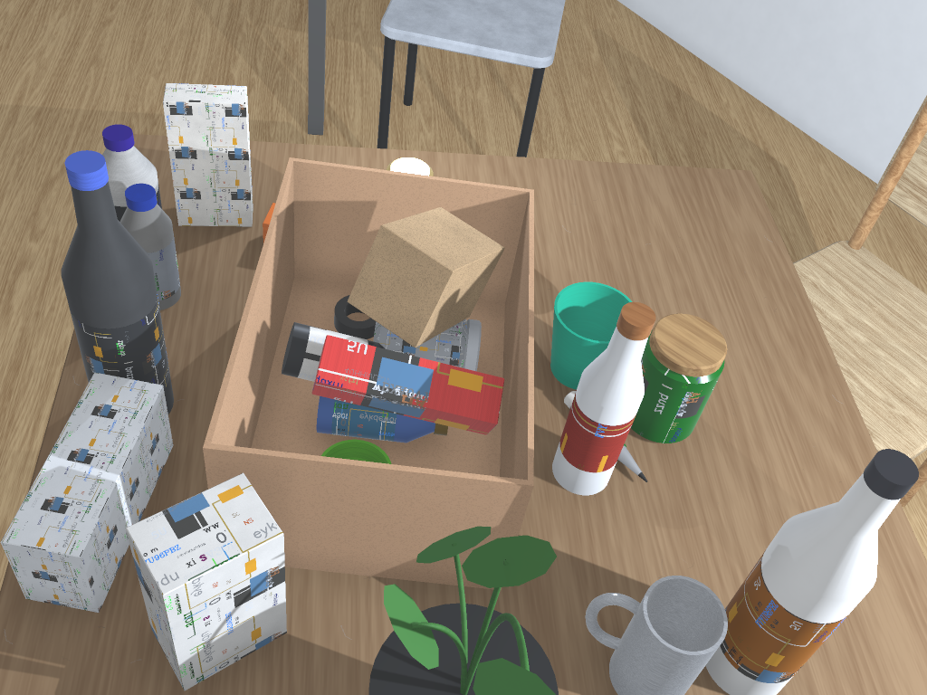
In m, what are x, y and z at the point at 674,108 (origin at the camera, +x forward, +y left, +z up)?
(3.105, -0.693, 0.785)

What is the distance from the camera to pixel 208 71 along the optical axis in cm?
291.8

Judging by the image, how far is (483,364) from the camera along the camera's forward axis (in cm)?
105.5

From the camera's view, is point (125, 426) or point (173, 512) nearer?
point (173, 512)

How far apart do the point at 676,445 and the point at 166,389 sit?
1.745 feet

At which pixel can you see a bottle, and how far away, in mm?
(605, 406), 855 mm

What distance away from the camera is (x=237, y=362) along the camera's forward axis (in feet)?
2.658

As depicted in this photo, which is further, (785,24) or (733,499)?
(785,24)

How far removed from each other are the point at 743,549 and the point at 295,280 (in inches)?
22.68

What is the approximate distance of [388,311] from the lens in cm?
89.2

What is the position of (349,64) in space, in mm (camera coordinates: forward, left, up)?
(3040, 365, 908)

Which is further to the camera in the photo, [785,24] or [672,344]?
[785,24]

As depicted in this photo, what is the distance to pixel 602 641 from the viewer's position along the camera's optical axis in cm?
81.9

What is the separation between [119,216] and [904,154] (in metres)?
1.444

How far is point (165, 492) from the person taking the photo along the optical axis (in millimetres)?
898

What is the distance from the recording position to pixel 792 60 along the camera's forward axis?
3039 mm

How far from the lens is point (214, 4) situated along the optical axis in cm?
318.6

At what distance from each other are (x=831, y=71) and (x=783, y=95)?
0.653ft
